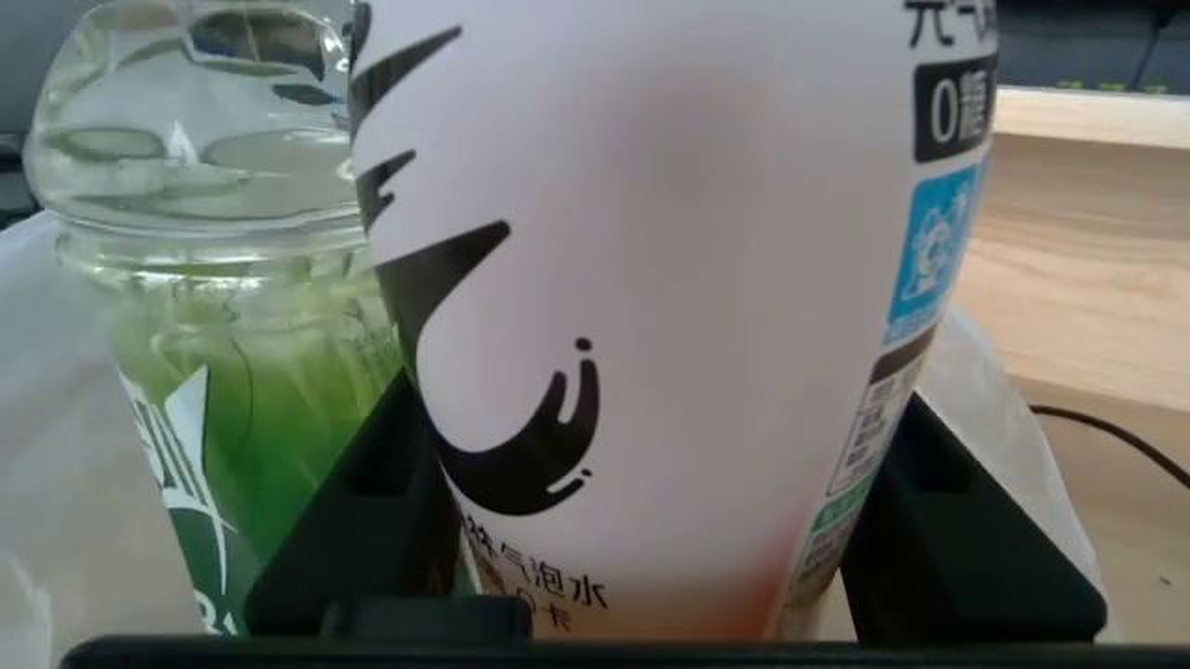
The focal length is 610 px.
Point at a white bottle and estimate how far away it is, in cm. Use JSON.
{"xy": [666, 175], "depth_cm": 5.0}
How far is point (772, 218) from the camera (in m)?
0.052
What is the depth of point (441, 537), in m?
0.084
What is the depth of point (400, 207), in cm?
6.0
